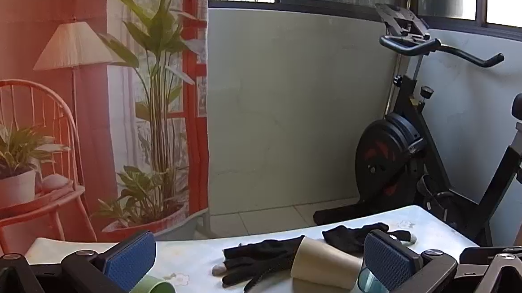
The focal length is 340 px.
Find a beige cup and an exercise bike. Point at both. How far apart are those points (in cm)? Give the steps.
Beige cup: pixel (318, 262), depth ≈ 50.7 cm
Exercise bike: pixel (400, 169), depth ≈ 133.2 cm
Difference in the image plane ≈ 51.5 cm
Depth difference = 133.2 − 50.7 = 82.5 cm
Straight-line distance = √(difference in the image plane² + depth difference²) = √(51.5² + 82.5²) = 97.3 cm
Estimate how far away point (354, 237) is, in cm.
63.0
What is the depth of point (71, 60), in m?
0.783
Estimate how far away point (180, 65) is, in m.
1.080
